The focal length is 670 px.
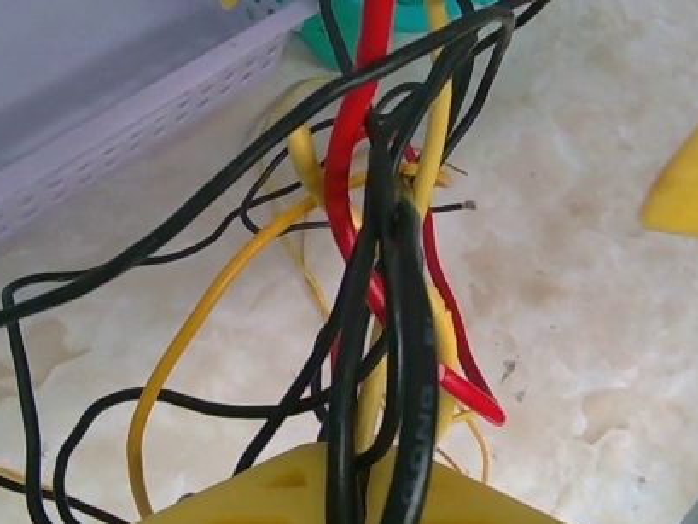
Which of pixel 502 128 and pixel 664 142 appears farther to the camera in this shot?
pixel 664 142

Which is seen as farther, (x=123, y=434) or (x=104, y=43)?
(x=104, y=43)

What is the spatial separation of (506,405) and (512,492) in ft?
0.15

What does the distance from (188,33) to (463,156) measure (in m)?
0.18

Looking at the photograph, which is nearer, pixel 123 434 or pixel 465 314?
pixel 123 434

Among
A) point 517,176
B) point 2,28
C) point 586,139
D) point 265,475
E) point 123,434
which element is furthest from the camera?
point 586,139

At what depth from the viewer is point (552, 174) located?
43.7cm

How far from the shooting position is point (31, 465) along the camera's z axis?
29.5 cm

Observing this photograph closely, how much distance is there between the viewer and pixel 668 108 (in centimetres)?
48.8

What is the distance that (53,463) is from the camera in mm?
302

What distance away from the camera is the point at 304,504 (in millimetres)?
75

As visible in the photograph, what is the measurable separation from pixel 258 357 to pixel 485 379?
128 millimetres

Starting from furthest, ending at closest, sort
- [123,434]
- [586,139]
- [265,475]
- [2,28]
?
[586,139]
[2,28]
[123,434]
[265,475]

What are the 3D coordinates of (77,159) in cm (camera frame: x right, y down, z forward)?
(-11.9, -4.5, 29.3)

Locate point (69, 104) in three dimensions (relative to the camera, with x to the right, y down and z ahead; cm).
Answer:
(-14.9, -8.4, 35.3)

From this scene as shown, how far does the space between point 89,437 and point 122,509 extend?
35 mm

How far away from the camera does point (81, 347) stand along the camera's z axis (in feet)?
1.05

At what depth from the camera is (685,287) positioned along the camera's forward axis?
1.444 ft

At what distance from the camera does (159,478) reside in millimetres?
314

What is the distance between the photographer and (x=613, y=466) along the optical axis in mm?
384

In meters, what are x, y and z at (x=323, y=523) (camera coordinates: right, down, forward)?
(-0.003, 0.027, 0.071)

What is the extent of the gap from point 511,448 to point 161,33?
30.5cm

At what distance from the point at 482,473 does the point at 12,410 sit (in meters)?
0.23
